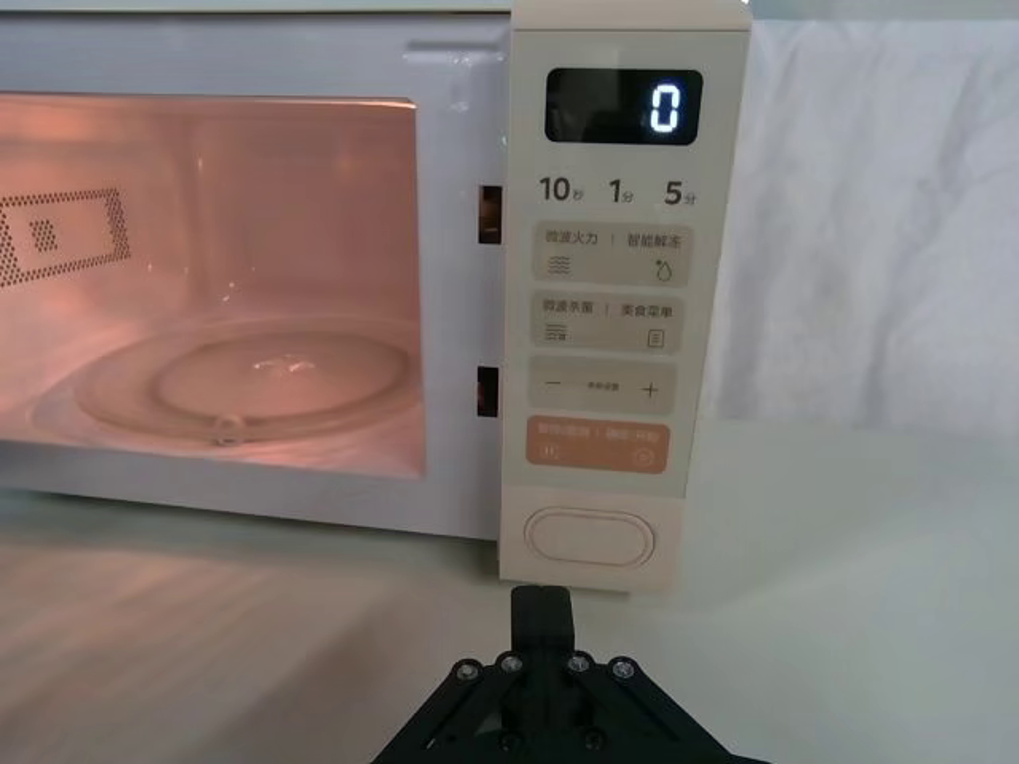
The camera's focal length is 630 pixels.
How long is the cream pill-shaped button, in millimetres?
Probably 57 millimetres.
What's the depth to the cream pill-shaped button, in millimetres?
Its depth is about 282 millimetres.
